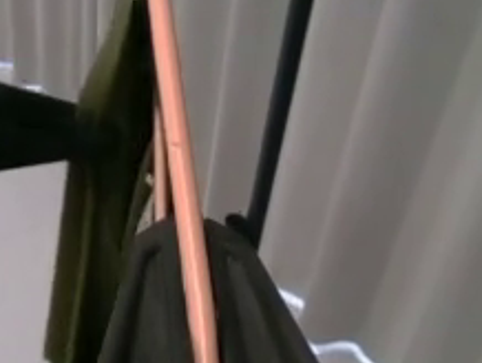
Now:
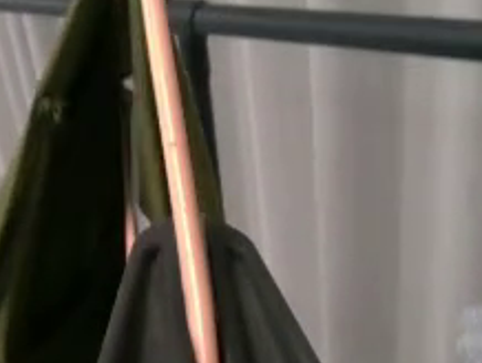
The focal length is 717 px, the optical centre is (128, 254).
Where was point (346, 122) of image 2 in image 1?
[412, 25]
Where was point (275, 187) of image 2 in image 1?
[318, 75]
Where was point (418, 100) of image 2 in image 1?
out of view
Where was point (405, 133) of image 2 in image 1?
[470, 52]
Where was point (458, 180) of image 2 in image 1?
out of view
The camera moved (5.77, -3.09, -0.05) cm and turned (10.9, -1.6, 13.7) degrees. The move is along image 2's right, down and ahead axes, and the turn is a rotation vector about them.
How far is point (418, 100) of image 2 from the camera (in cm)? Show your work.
Match in image 1: out of view, so can't triangulate
Depth by eye ≈ 115.7 cm
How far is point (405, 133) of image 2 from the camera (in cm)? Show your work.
Match in image 1: (470, 52)
Lens distortion: small
Without the rotation = (470, 52) rotated by (-10.9, 1.6, -13.7) degrees = (439, 116)
Shift in x = 439 - 405 = 34 px
Pixels from centre = 439 - 128 = 311 px
Depth = (focal length * move right - pixels from centre * move ahead) / shift = (717 * 5.77 - 311 * (-0.05)) / 34 = (4137.09 - (-15.55)) / 34 = 4152.64 / 34 = 122.1 cm
